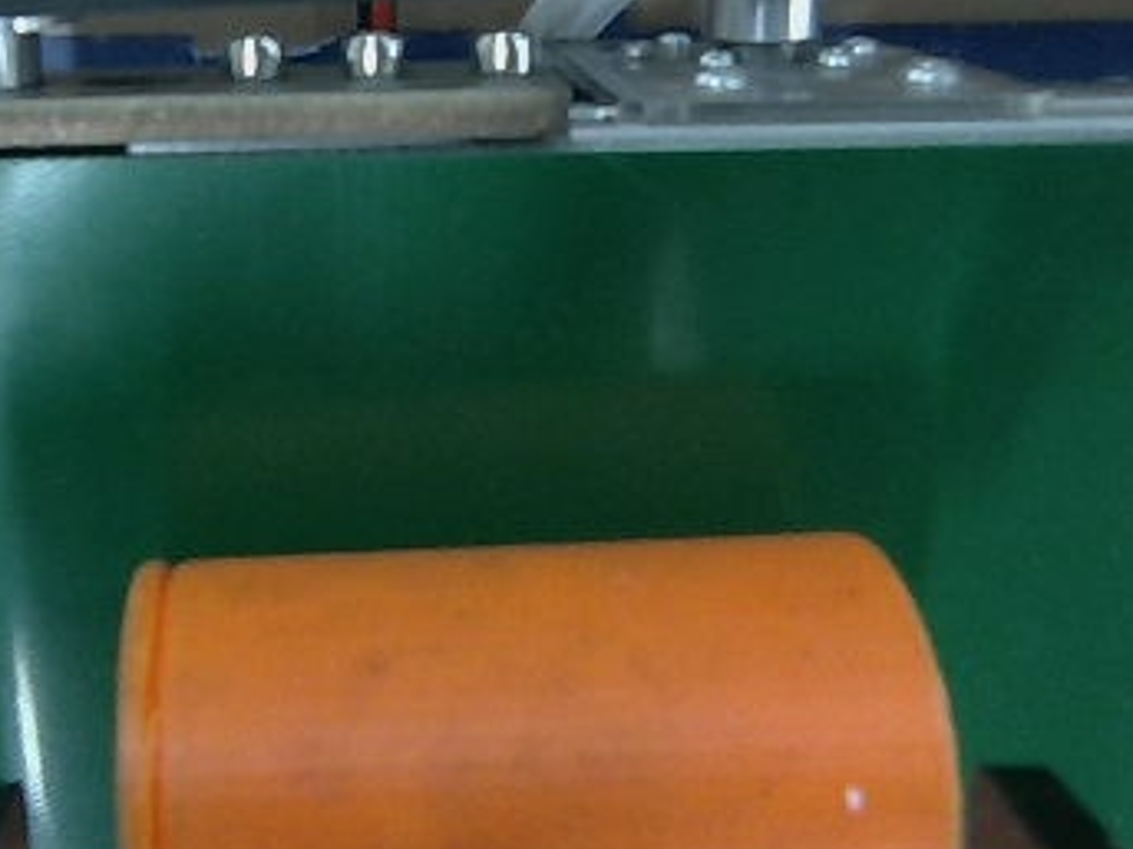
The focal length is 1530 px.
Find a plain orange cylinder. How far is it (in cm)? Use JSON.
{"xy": [616, 764], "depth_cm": 15.4}
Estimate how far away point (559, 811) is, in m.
0.15
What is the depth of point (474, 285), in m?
0.17
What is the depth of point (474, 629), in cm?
16.1
